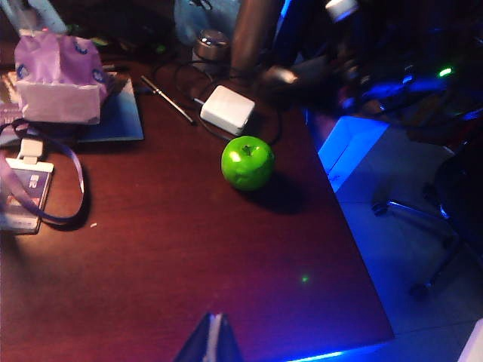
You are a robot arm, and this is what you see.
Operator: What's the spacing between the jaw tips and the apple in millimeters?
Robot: 406
